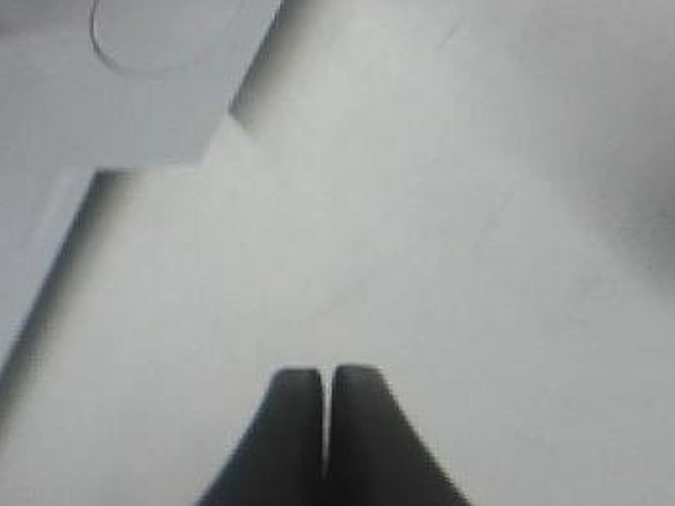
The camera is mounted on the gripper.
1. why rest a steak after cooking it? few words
so it keeps its juices
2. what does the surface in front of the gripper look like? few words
plain, pale, with faint marks
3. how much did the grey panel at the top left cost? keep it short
can't tell from a photo
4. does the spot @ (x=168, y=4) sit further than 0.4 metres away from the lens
no
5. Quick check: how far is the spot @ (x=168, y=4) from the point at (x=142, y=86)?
0.021 metres
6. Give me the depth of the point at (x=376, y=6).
0.209 metres
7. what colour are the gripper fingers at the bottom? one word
black
